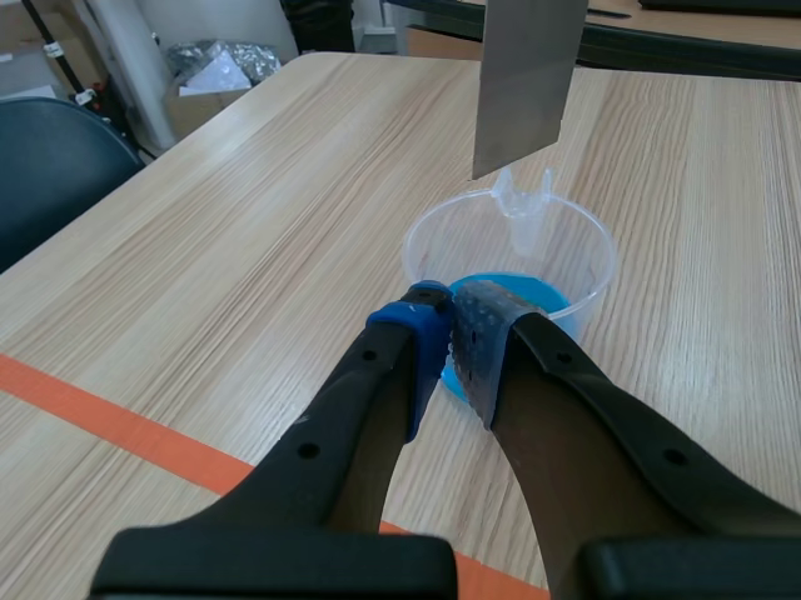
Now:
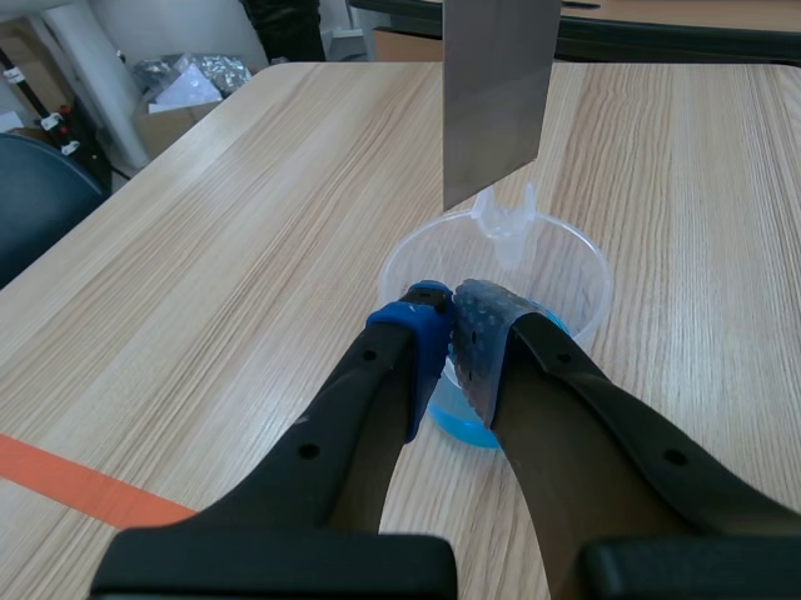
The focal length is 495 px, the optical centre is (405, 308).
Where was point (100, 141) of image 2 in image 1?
[129, 120]
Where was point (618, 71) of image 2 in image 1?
[642, 79]
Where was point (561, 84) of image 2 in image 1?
[586, 87]
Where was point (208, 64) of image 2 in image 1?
[240, 52]
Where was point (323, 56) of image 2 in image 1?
[354, 51]
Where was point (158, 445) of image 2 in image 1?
[184, 390]
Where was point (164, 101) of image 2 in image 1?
[195, 85]
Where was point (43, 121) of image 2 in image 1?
[77, 96]
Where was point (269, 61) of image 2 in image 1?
[300, 53]
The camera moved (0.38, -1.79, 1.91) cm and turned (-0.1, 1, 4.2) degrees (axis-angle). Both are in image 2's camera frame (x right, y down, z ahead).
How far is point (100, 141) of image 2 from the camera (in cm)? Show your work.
Match in image 1: (129, 120)
Lens distortion: small
With the camera's turn undone = (129, 120) rotated by (0.1, -1, -4.2) degrees = (104, 138)
Disparity in x = 104 - 100 = 4 px, too small to triangulate
Estimated depth ≈ 206.0 cm
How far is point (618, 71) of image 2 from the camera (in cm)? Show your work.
Match in image 1: (642, 79)
Lens distortion: small
With the camera's turn undone = (642, 79) rotated by (0.1, -1, -4.2) degrees = (614, 63)
Disparity in y = 63 - 71 = -8 px, too small to triangulate
Estimated depth ≈ 49.9 cm
